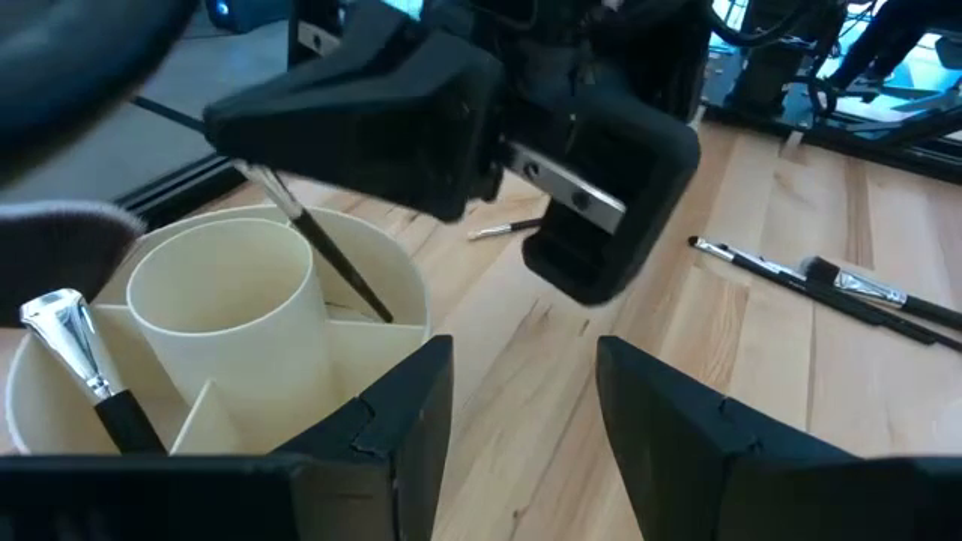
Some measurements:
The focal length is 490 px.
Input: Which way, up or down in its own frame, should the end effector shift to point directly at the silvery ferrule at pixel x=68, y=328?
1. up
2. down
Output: 2
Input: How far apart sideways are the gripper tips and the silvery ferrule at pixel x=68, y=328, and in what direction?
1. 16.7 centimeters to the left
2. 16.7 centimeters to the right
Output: 1
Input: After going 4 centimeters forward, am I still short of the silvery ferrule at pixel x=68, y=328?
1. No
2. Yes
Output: 2
